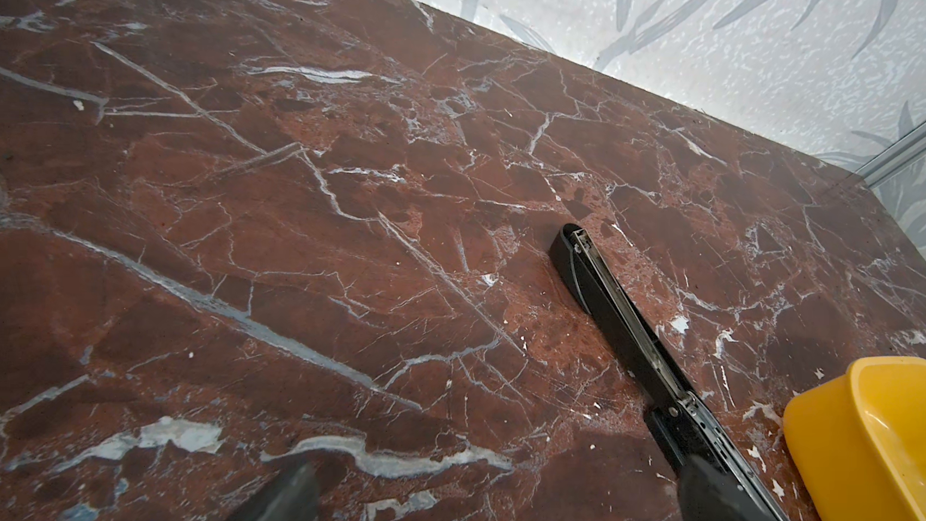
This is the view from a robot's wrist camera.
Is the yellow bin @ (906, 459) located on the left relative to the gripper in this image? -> No.
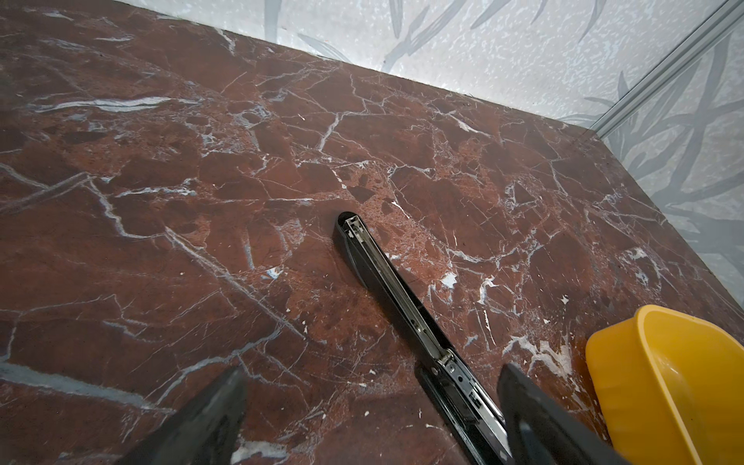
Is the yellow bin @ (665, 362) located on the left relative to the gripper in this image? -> No.
